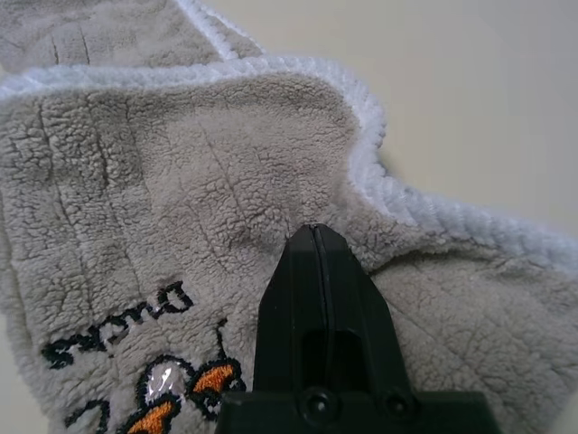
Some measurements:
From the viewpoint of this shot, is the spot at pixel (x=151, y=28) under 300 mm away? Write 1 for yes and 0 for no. 1
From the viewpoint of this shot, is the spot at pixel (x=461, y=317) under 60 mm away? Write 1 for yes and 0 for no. 0
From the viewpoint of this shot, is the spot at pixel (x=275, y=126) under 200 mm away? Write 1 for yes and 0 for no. 1
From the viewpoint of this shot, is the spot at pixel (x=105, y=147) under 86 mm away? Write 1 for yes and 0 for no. 0
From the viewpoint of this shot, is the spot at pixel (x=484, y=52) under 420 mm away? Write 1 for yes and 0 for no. 1
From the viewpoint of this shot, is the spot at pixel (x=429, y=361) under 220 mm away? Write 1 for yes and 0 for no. 1
